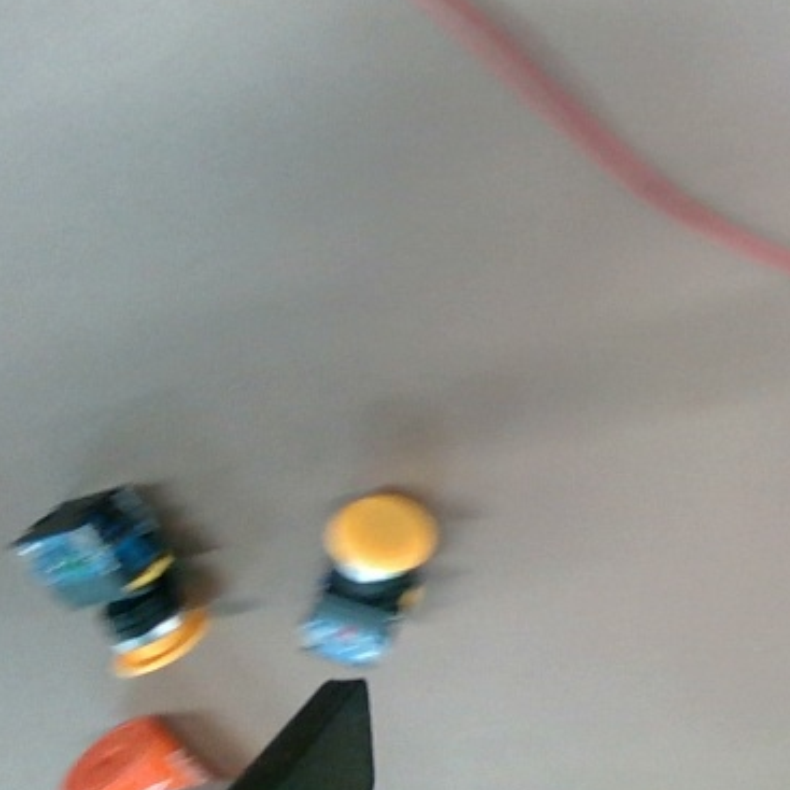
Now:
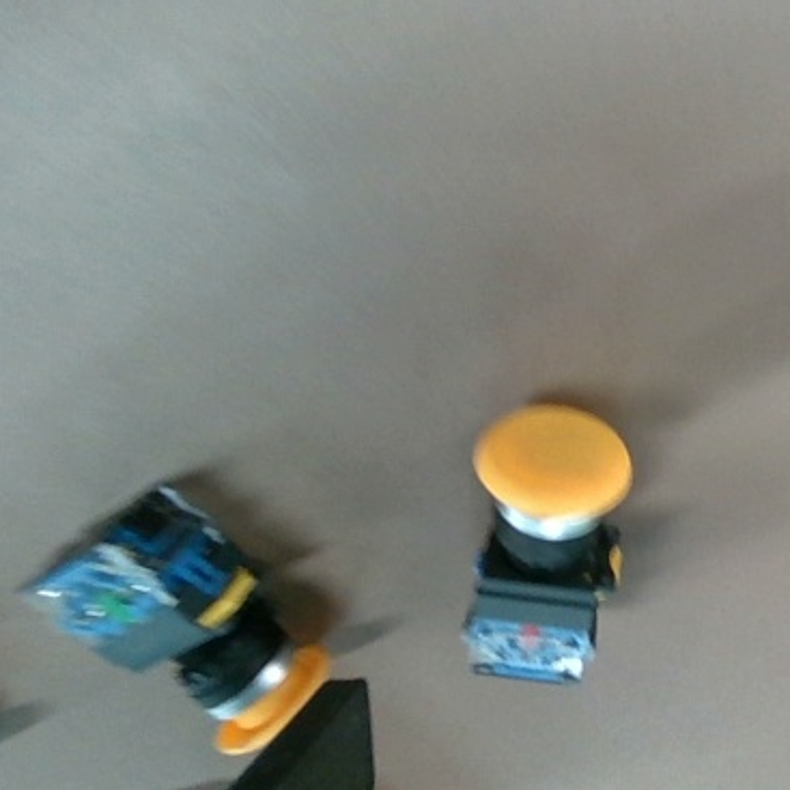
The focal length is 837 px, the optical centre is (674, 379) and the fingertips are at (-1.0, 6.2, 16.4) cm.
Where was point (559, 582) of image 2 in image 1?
[373, 604]
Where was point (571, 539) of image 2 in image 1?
[383, 581]
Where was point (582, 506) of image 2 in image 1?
[393, 567]
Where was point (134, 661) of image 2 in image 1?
[72, 603]
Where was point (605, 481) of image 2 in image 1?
[411, 553]
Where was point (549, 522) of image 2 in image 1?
[370, 572]
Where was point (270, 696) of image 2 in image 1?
[160, 640]
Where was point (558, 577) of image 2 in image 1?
[373, 602]
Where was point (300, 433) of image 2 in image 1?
[223, 478]
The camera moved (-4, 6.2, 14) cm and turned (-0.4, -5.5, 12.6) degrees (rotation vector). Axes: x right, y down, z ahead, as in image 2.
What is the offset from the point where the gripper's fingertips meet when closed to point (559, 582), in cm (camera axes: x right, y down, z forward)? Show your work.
In image 1: (373, 604)
Lens distortion: too large to triangulate
Estimated depth ≈ 22.3 cm
Right of the camera = (x − centre x) × depth ÷ focal length = (559 − 674) × 22.3 ÷ 837 = -3.1 cm
Down from the camera = (y − centre y) × depth ÷ focal length = (582 − 379) × 22.3 ÷ 837 = 5.4 cm
Offset = (right, down, depth) − fingertips = (-3.1, 5.4, 22.3) − (-1.0, 6.2, 16.4) = (-2.1, -0.8, 5.9) cm
Between the fingers? no
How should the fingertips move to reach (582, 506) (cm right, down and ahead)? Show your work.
In image 1: (393, 567)
Lens distortion: small
Without the rotation = (393, 567) rotated by (0.4, 5.5, -12.6) degrees = (525, 603)
Parallax in y = 603 − 506 = 97 px
Pixels from centre = 603 − 379 = 224 px
Depth = (focal length × move down − pixels from centre × move ahead) ÷ parallax = (837 × 6.2 − 224 × 14) ÷ 97 = (5189.4 − 3136) ÷ 97 = 2053.4 ÷ 97 = 21.2 cm
Right of the camera = (x − centre x) × depth ÷ focal length = (582 − 674) × 21.2 ÷ 837 = -2.3 cm
Down from the camera = (y − centre y) × depth ÷ focal length = (506 − 379) × 21.2 ÷ 837 = 3.2 cm
Offset = (right, down, depth) − fingertips = (-2.3, 3.2, 21.2) − (-1.0, 6.2, 16.4) = (-1.3, -3.0, 4.8) cm
Between the fingers? no
